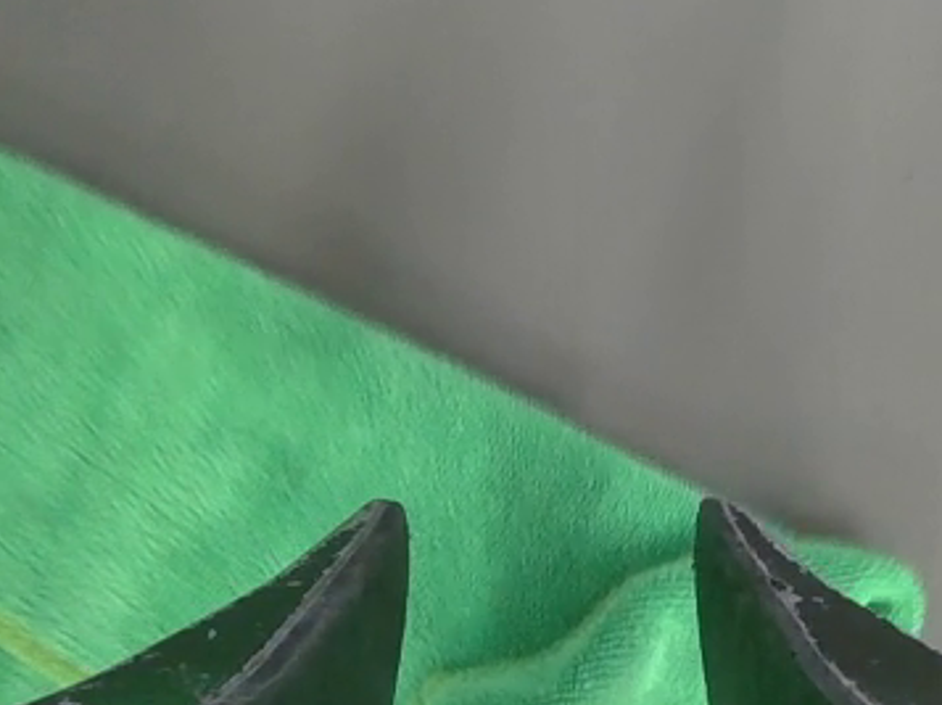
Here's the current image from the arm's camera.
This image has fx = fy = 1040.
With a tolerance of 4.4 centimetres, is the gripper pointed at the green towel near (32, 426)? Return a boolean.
False

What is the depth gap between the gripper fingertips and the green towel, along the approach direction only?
2.8 centimetres.

